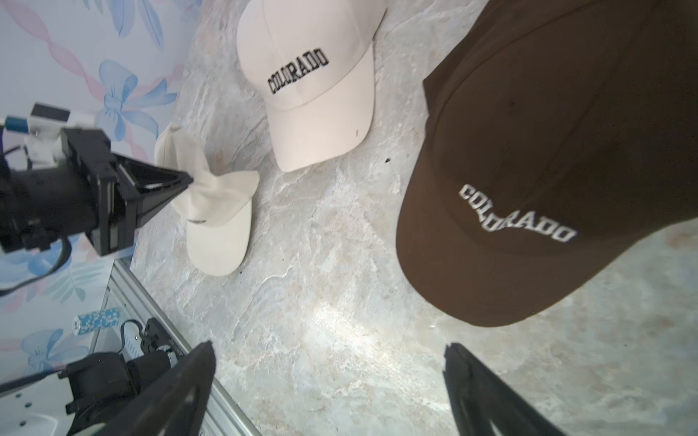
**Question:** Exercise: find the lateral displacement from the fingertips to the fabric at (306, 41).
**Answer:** Left by 3.2cm.

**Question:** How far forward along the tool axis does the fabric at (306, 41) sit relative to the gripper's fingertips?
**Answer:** Approx. 25.7cm.

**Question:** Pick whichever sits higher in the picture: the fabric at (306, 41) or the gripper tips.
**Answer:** The fabric at (306, 41).

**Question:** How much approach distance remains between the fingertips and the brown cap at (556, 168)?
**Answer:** Approx. 5.8cm.

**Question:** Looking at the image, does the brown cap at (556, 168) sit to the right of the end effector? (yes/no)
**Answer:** Yes.

